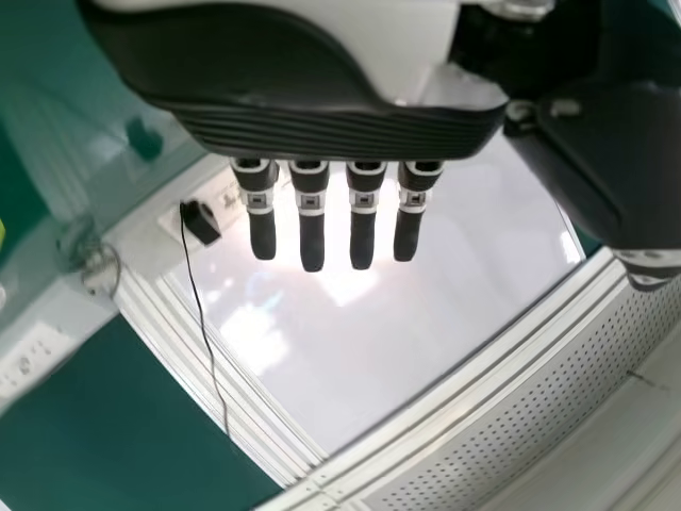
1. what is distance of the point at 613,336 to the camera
71.7 centimetres.
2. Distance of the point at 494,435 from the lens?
69.3 centimetres.
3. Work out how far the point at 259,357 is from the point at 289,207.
23.6 centimetres.
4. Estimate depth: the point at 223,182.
49.0 centimetres.
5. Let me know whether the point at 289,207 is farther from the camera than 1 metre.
No.
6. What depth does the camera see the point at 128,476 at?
59.3 centimetres.
